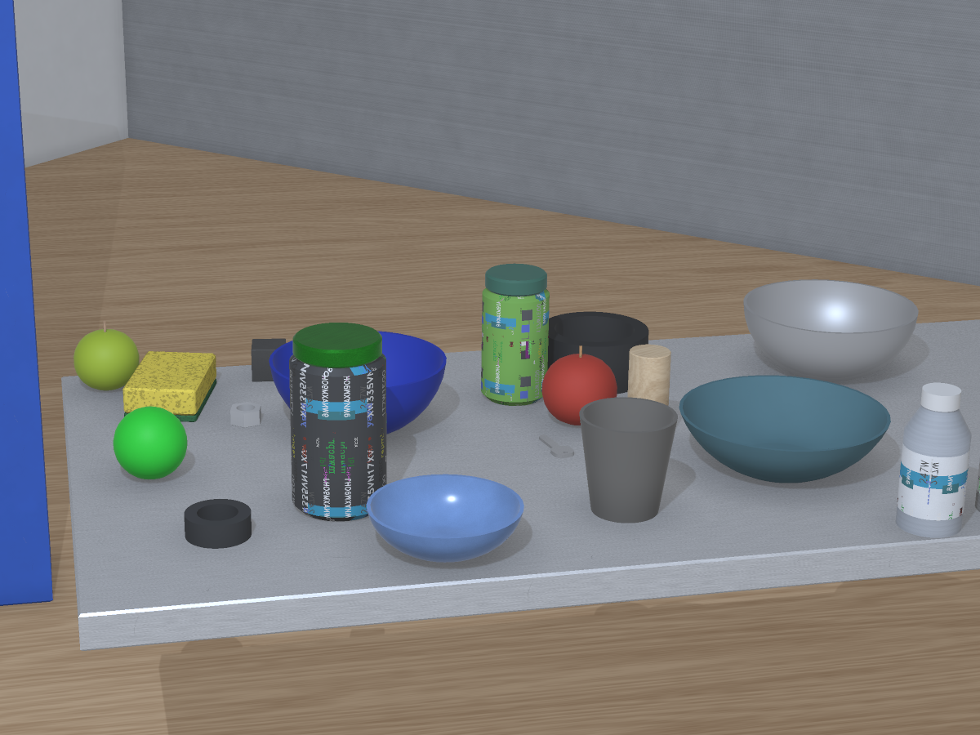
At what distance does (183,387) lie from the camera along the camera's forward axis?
1774 millimetres

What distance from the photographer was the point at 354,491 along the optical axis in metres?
1.570

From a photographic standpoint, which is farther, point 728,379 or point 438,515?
point 728,379

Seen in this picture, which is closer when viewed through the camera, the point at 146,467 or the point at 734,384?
the point at 146,467

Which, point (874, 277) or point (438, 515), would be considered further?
point (874, 277)

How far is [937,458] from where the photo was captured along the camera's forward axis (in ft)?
5.077

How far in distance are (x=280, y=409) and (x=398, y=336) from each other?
126mm

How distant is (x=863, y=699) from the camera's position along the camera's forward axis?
2686mm

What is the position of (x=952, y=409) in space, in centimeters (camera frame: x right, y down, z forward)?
(35.9, 3.3, 154.6)

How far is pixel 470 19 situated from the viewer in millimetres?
4926

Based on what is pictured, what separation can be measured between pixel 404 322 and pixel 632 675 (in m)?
1.538

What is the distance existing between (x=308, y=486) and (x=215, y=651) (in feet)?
4.179

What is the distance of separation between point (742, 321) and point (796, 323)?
2.208 m

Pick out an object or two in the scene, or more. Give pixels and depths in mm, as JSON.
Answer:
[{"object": "cup", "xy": [626, 456], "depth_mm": 1559}]

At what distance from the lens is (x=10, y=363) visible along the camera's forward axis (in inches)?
109.59

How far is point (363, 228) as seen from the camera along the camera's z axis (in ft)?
15.744

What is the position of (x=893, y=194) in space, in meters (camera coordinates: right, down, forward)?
(0.906, -0.388, 4.479)

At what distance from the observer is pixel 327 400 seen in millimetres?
1542
